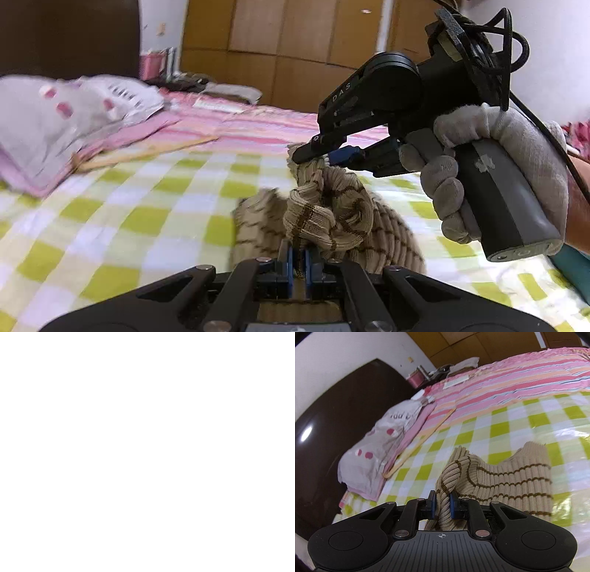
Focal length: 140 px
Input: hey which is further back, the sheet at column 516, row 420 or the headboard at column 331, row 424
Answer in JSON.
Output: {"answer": "headboard"}
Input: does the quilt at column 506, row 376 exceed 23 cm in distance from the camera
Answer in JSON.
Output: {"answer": true}
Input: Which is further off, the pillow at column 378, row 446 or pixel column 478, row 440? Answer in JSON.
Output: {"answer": "pillow at column 378, row 446"}
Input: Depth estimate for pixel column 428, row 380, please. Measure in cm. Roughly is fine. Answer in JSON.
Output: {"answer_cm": 124}
